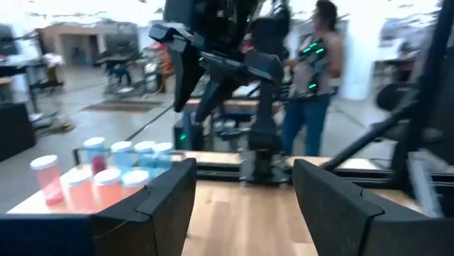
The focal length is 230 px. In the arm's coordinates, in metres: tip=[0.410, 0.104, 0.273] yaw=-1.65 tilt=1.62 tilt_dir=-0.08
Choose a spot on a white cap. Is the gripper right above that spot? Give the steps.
White cap: pixel (46, 161)
Where the gripper would land: below the picture
Error right in the picture ≈ -0.253 m
Error up in the picture ≈ 0.177 m
Picture right, in the arm's axes = (cos(yaw), sin(yaw)) = (cos(-1.65), sin(-1.65)) = (-0.079, -0.997)
Picture up, in the arm's axes = (-sin(yaw), cos(yaw)) = (0.997, -0.079)
Move = error right * picture right + error up * picture up = -0.253 * (-0.079, -0.997) + 0.177 * (0.997, -0.079) = (0.196, 0.238) m
New position = tip + move = (0.410, 0.104) + (0.196, 0.238) = (0.606, 0.342) m
Length of the move = sqrt(0.196^2 + 0.238^2) = 0.308 m
Lined up (within 0.02 m)? 0.308 >= 0.02, so no
